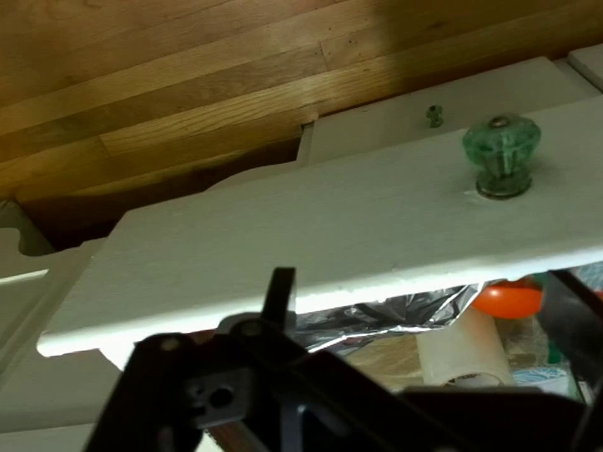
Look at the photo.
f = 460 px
[request] Identify whichever of the point at (249, 142) and the point at (308, 157) lies farther from the camera.
[reply] the point at (249, 142)
[request] Identify whichever of the point at (94, 141) and the point at (582, 40) lies farther from the camera.
[reply] the point at (94, 141)
[request] Identify whichever of the point at (92, 366) and the point at (47, 156) lies farther from the camera.
[reply] the point at (47, 156)
[request] How far is the point at (218, 83) from me, looking through this camera in inches?
[reply] approximately 36.3 in
